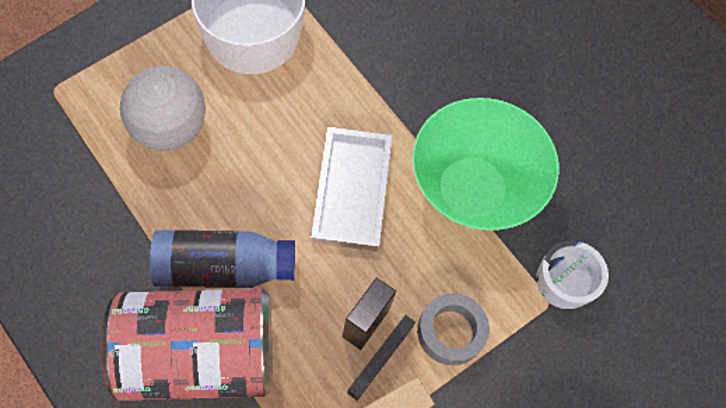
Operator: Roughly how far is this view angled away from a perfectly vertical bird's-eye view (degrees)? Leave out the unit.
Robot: 22
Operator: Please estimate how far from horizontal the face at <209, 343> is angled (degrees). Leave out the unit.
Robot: 12
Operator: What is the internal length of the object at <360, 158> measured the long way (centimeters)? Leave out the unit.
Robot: 8.6
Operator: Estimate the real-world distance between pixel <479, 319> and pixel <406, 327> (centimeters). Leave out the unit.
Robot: 5.3
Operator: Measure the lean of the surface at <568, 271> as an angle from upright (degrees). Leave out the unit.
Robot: 90
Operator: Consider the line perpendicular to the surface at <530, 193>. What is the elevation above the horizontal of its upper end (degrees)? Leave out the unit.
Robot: 30
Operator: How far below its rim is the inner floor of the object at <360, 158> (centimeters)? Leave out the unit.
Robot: 0.8
